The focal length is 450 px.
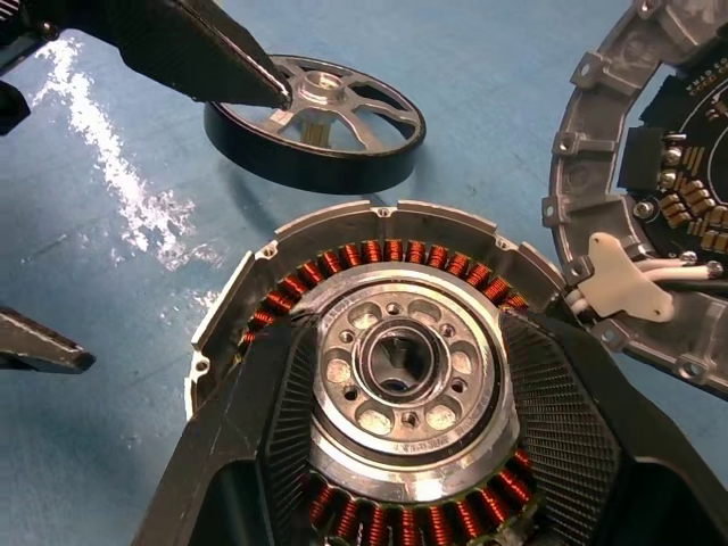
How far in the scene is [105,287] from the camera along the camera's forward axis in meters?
0.151

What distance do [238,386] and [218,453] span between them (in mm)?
15

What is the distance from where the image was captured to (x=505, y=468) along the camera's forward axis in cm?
9.3

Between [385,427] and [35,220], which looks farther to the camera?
[35,220]

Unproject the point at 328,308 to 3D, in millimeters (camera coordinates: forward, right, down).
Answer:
(112, -7, 9)

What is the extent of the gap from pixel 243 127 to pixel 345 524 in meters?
0.115

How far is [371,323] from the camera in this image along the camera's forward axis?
111mm

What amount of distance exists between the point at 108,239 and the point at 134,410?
0.224ft

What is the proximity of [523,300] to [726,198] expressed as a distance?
0.156 ft

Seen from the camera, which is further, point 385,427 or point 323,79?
point 323,79

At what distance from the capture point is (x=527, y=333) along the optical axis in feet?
0.299

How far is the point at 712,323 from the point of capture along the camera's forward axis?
0.086 metres

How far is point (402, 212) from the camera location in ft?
0.422

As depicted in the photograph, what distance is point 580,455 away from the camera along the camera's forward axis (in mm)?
69

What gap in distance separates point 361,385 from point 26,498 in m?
0.092

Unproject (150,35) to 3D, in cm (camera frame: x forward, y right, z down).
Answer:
(11.0, -5.1, -5.8)

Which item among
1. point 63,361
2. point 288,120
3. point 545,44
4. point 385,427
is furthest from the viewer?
point 545,44

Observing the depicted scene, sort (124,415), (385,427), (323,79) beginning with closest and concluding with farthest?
(385,427)
(124,415)
(323,79)

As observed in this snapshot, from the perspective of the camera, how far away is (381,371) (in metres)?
0.106

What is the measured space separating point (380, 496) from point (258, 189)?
0.127 metres

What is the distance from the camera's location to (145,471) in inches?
4.62

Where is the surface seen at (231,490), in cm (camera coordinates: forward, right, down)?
(6.1, -1.7, 3.0)

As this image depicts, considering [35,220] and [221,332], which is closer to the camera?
[221,332]
